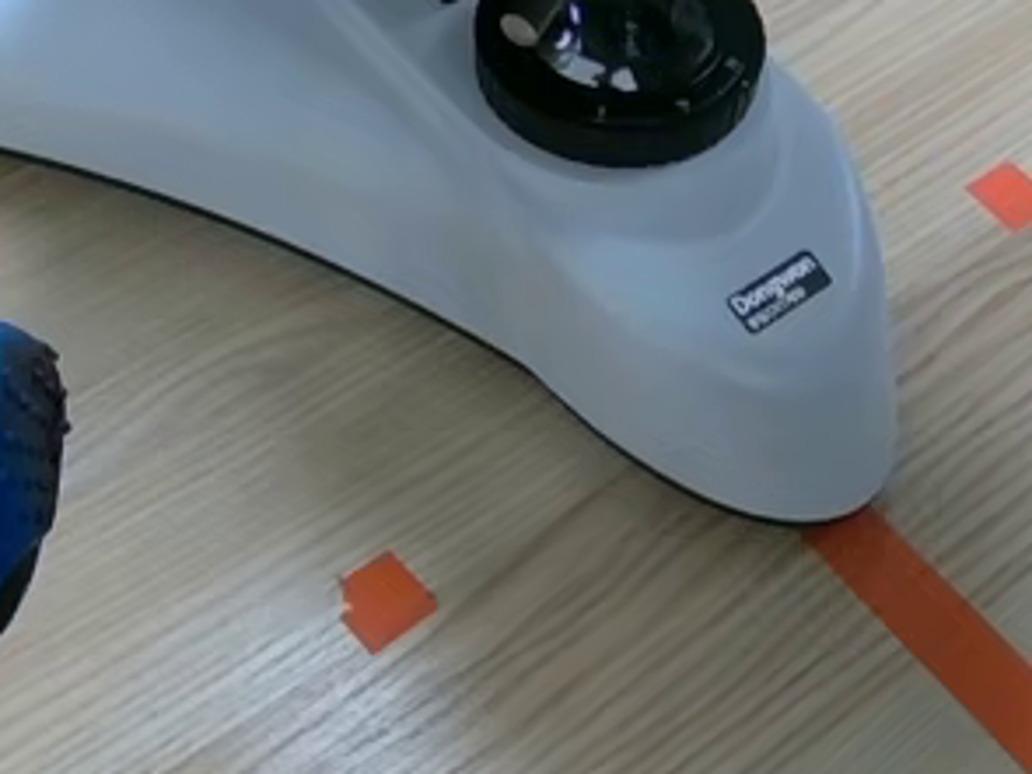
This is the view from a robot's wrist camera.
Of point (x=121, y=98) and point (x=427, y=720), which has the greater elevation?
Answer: point (x=121, y=98)
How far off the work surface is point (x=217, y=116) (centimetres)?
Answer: ~4.7 cm
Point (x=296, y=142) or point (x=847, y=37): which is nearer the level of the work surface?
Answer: point (x=847, y=37)
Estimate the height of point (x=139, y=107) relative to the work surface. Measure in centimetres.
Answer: ~4.3 cm
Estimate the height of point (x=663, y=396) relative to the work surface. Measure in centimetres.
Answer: ~4.3 cm
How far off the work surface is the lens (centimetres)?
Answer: ~29.6 cm
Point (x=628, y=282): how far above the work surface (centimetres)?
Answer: ~6.1 cm
